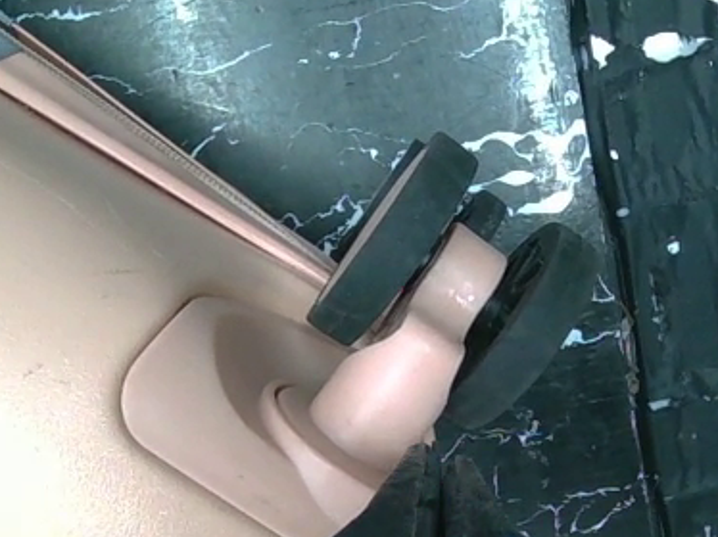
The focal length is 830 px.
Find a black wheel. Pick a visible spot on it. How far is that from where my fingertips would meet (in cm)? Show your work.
Where the fingertips would meet: at (438, 465), depth ≈ 14.9 cm
Black wheel: at (548, 282), depth ≈ 17.5 cm
Ahead = object depth - fingertip depth = 17.5 - 14.9 = 2.6 cm
Right of the fingertips ≈ 2.3 cm
Down from the fingertips ≈ -3.5 cm
Straight-line distance = sqrt(ahead^2 + right^2 + down^2) = sqrt(2.6^2 + 2.3^2 + (-3.5)^2) = 4.9 cm
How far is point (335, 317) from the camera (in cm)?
17.3
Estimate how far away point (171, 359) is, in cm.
16.4
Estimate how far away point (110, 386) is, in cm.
15.9
